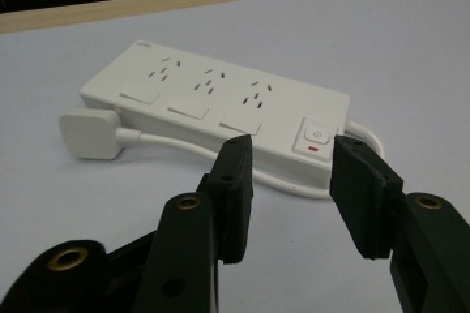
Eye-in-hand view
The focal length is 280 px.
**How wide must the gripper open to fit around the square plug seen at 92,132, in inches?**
1.5 inches

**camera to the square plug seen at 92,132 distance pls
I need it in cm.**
20.1 centimeters

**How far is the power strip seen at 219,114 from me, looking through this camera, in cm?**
22.2 centimeters

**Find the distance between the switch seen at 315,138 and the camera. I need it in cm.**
21.1 centimeters

